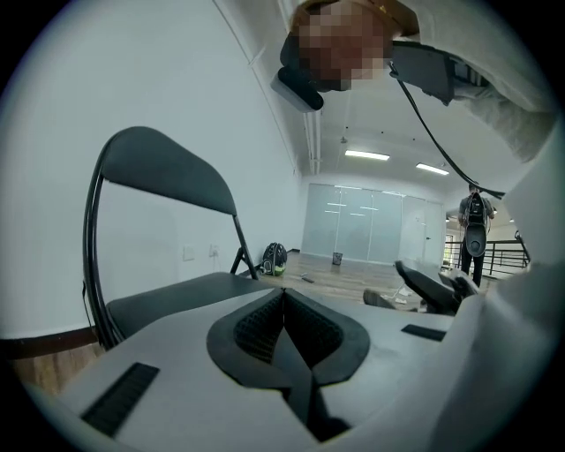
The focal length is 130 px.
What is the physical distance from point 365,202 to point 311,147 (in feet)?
7.23

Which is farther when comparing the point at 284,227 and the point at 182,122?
the point at 284,227

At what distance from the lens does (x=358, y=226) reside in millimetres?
3467

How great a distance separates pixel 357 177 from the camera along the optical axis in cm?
354.9

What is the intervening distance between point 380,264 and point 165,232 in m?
4.33

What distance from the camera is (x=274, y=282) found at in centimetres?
135.5

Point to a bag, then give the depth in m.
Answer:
[275, 259], 1.542 m

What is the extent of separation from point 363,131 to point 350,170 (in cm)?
120.4

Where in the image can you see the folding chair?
(168, 172)

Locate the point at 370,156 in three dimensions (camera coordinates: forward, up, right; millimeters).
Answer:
(2563, 1604, 2066)

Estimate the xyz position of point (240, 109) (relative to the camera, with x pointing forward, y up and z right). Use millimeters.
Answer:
(848, 939, -325)

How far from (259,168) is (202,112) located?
0.81 m

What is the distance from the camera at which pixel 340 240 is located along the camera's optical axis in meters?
3.56

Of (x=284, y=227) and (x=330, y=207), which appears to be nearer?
(x=284, y=227)

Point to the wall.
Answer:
(132, 89)

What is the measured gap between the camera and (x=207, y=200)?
36.9 cm

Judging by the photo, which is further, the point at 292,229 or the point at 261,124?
the point at 292,229

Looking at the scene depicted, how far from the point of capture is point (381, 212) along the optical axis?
10.896ft

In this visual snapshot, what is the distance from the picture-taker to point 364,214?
11.331ft

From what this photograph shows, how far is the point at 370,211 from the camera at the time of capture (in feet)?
11.21
